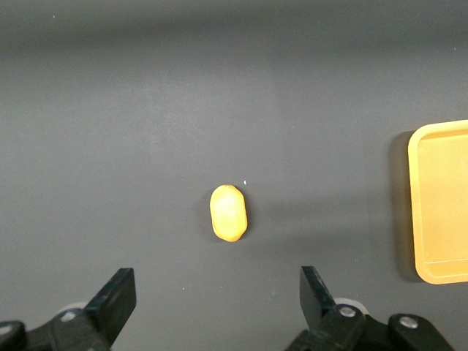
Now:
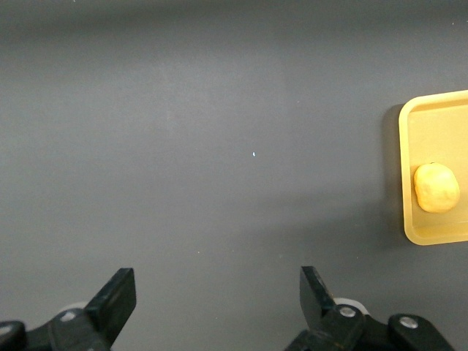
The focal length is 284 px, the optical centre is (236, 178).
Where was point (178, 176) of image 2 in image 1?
[161, 205]
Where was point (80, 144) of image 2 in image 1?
[55, 169]
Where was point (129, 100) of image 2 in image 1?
[109, 123]
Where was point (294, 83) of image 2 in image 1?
[288, 108]
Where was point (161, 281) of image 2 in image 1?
[141, 321]
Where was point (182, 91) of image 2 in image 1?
[167, 114]
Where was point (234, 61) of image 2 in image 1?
[224, 83]
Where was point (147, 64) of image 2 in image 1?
[130, 85]
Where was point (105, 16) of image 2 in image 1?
[86, 33]
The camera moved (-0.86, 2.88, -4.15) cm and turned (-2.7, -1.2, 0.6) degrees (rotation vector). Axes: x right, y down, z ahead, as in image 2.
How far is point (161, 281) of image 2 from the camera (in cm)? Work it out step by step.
Match in image 1: (141, 321)
Lens distortion: small
Corrected for the turn = (141, 321) rotated by (2.7, 1.2, -0.6) degrees = (151, 305)
Parallax in y = 305 − 281 = 24 px
Pixels from centre = 305 − 178 = 127 px
Depth = (focal length × move down − pixels from centre × move ahead) ÷ parallax = (284 × 2.88 − 127 × (-4.15)) ÷ 24 = (817.92 − (-527.05)) ÷ 24 = 1344.97 ÷ 24 = 56.0 cm
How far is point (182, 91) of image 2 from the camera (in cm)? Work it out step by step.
Match in image 1: (167, 114)
Lens distortion: small
Corrected for the turn = (167, 114) rotated by (2.7, 1.2, -0.6) degrees = (172, 101)
Parallax in x = 172 − 182 = -10 px
Pixels from centre = 172 − 236 = -64 px
Depth = (focal length × move right − pixels from centre × move ahead) ÷ parallax = (284 × (-0.86) − (-64) × (-4.15)) ÷ (-10) = (-244.24 − 265.6) ÷ (-10) = -509.84 ÷ (-10) = 51.0 cm
